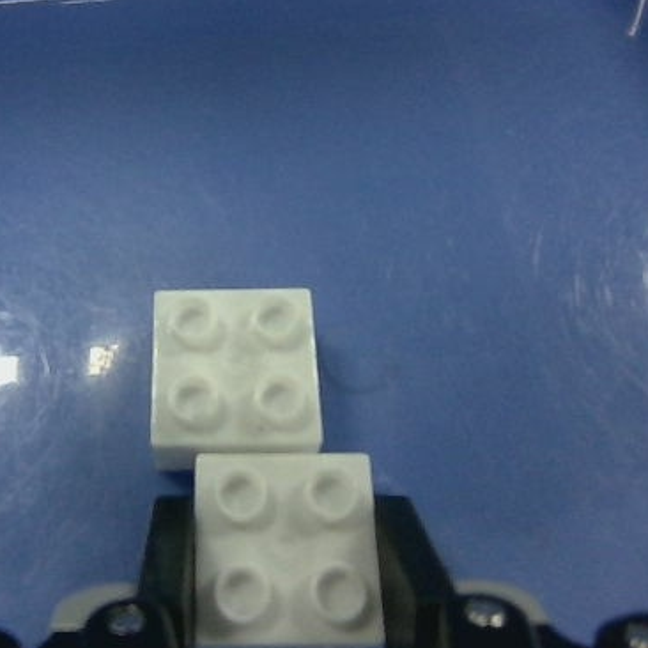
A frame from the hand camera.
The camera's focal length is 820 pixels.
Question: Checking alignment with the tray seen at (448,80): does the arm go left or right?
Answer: Right

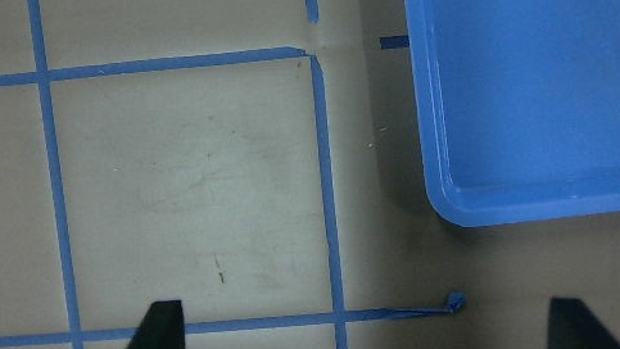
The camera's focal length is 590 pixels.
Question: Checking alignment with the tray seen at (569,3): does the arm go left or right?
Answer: Right

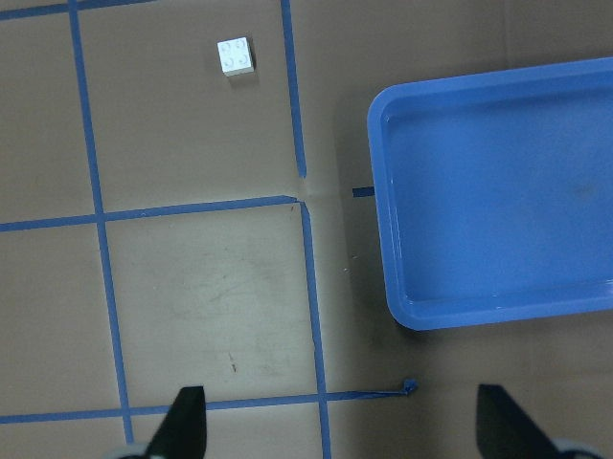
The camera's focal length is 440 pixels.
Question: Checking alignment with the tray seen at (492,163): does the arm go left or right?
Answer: Right

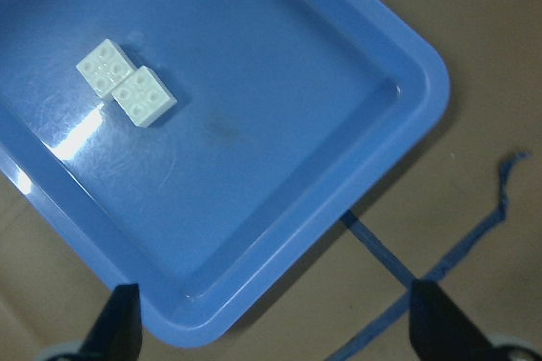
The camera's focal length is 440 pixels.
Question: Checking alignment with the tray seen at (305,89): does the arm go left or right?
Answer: Right

